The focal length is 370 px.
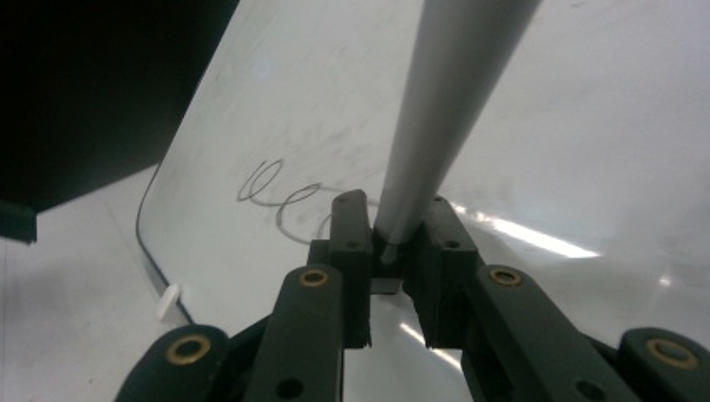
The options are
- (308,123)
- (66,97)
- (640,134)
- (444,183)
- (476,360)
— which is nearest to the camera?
(476,360)

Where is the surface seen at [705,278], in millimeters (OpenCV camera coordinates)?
(73, 16, 76)

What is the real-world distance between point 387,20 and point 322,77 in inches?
1.66

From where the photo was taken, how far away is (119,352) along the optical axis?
0.226 meters

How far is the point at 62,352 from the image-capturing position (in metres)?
0.235

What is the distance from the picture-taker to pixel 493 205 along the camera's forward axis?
109mm

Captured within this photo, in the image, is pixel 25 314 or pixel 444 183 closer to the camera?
pixel 444 183

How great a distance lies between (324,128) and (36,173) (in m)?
0.412

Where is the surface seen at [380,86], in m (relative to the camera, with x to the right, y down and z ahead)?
(0.011, -0.049, 0.157)

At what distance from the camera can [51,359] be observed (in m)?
0.232

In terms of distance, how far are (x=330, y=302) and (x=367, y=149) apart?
9.5 cm

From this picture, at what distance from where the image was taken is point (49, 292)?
11.49 inches

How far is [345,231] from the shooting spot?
85 mm

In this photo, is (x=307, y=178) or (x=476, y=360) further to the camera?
(x=307, y=178)

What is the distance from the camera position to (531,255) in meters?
0.098

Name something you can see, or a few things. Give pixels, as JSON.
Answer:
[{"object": "slim grey marker pen", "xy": [444, 108]}]

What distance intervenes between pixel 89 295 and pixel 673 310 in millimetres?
342

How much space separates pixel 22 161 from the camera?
39.4cm
